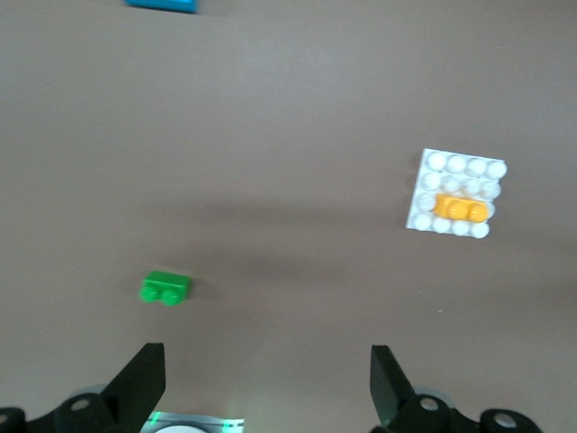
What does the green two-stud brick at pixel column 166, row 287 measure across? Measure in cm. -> 7.2 cm.
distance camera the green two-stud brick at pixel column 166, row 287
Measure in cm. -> 54.0 cm.
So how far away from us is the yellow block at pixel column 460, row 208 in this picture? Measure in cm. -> 53.3 cm.
